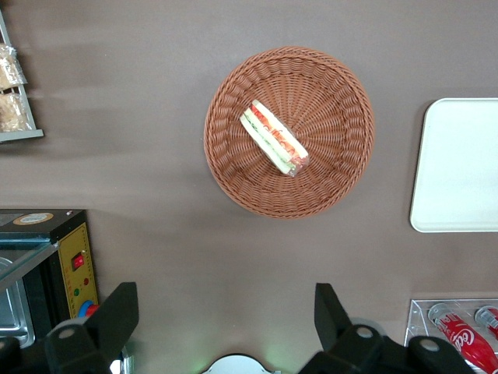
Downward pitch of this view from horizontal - 75°
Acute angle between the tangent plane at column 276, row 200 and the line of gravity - 46°
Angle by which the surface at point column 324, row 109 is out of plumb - 86°
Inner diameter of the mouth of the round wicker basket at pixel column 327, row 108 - 276 millimetres
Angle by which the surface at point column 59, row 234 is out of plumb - 1°
